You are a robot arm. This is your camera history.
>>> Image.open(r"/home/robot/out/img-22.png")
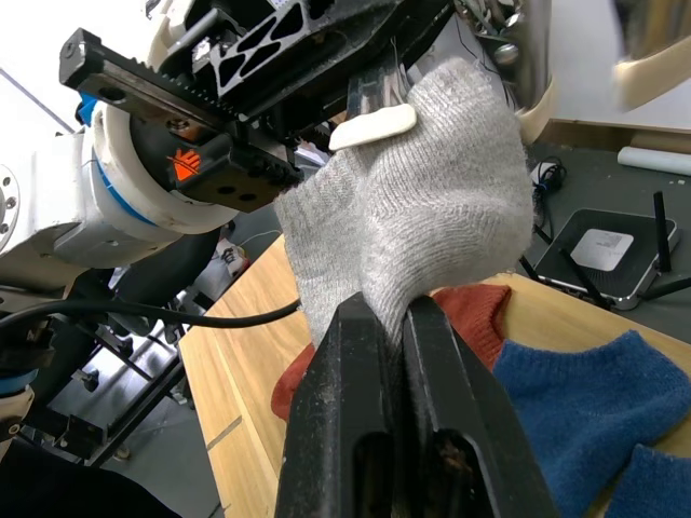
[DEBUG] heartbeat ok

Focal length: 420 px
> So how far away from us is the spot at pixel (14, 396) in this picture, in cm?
approximately 21.1 cm
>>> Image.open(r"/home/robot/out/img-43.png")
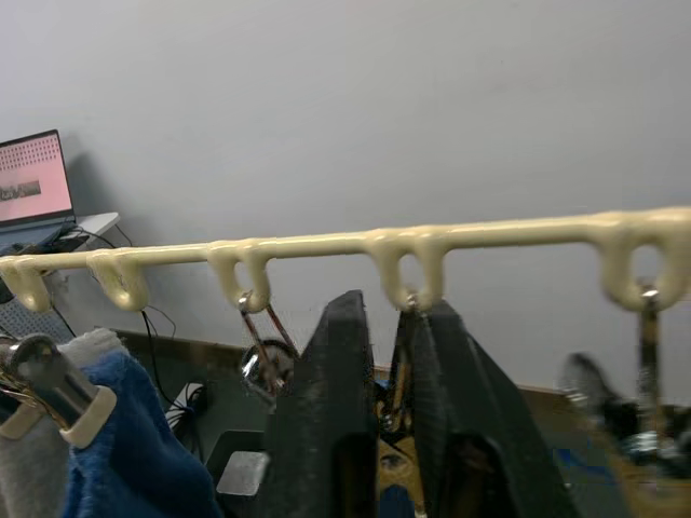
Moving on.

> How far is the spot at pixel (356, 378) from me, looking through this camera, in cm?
approximately 6.7 cm
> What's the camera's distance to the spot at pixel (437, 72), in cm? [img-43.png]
approximately 70.4 cm
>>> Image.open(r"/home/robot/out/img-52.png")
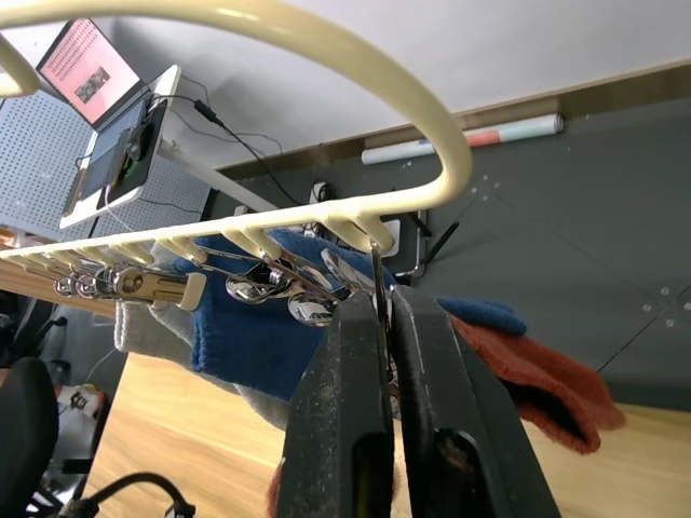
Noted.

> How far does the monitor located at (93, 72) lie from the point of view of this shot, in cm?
approximately 115.0 cm
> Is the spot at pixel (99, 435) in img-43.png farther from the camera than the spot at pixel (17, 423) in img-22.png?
no
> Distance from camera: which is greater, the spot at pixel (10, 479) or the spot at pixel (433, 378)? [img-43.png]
the spot at pixel (10, 479)
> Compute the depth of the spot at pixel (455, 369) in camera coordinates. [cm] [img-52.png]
approximately 6.8 cm
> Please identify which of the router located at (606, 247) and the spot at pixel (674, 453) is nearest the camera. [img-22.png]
the spot at pixel (674, 453)
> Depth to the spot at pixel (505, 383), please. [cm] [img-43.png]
approximately 6.9 cm
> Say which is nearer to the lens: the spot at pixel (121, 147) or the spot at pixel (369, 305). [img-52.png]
the spot at pixel (369, 305)
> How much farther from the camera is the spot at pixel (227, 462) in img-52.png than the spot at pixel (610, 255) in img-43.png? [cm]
38.4 cm
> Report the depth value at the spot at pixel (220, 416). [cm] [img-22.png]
approximately 42.0 cm
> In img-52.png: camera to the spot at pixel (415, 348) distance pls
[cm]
approximately 7.3 cm
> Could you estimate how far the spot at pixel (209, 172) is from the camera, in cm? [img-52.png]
approximately 119.4 cm
